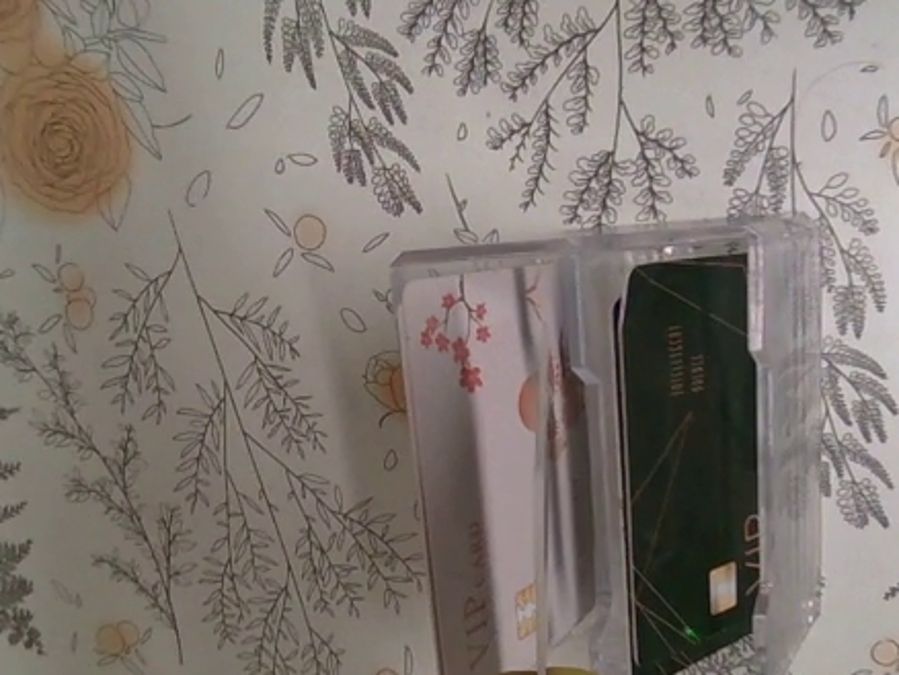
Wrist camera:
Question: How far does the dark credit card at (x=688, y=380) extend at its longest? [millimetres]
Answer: 90 millimetres

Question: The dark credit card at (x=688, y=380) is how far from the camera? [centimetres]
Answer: 16.7 centimetres

